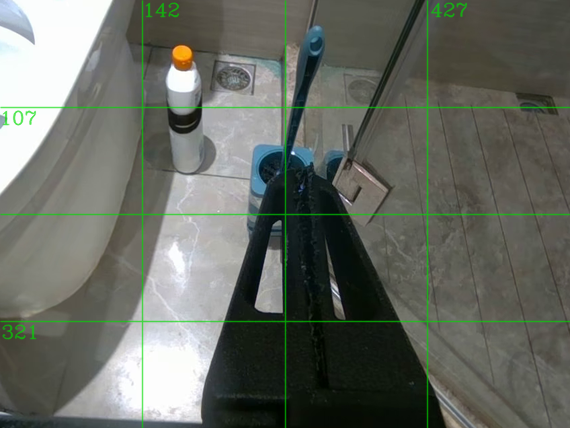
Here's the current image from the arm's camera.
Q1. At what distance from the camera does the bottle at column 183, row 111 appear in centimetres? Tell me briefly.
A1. Depth: 74.6 cm.

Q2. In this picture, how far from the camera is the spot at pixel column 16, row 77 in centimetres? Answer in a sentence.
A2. I'd estimate 59.5 cm.

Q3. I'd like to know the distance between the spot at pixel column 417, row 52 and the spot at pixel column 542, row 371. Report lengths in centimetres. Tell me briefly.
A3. Close to 64.8 cm.

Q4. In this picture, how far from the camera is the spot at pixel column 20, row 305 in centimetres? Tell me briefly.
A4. Maybe 68.0 cm.

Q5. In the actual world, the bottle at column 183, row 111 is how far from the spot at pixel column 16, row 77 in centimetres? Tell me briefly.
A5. Around 26.1 cm, point to point.

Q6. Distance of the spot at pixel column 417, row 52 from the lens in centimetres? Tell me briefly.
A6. Somewhere near 39.1 cm.

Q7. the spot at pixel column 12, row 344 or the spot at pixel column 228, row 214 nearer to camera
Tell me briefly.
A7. The spot at pixel column 12, row 344.

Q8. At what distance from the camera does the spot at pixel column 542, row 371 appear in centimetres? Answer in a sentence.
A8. That's 77.0 cm.

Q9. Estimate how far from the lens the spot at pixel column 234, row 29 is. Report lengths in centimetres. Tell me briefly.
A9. 101.1 cm from the camera.

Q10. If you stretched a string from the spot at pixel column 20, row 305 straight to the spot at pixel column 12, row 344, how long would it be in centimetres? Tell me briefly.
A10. ~7.3 cm

